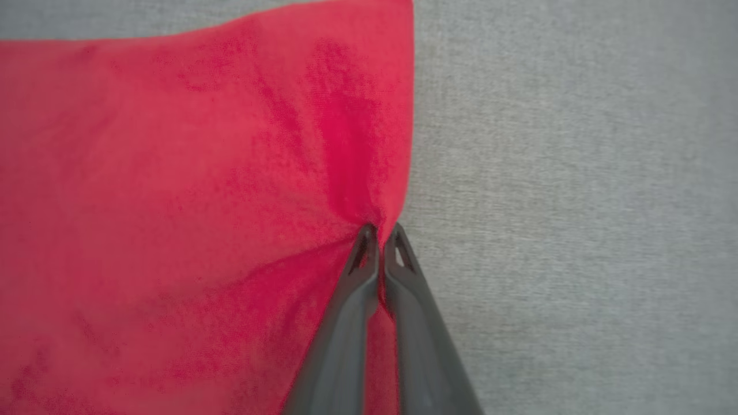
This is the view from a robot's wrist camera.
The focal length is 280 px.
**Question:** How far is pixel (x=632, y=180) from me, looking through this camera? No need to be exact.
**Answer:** approximately 131 mm

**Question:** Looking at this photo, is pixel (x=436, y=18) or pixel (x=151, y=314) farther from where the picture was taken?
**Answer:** pixel (x=436, y=18)

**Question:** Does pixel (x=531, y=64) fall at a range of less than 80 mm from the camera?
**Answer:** nope

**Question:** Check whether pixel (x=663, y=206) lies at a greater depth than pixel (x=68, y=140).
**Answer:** yep

